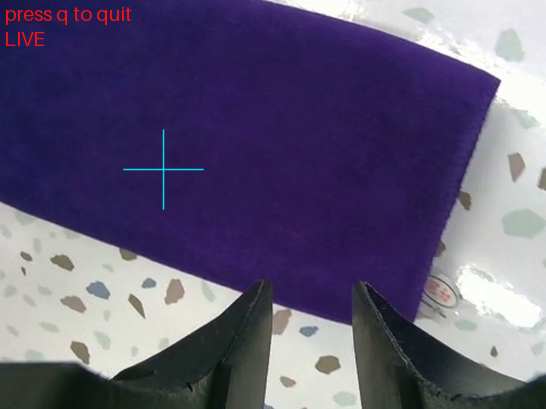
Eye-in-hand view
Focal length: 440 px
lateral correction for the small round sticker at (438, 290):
right
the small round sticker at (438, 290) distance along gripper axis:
49 mm
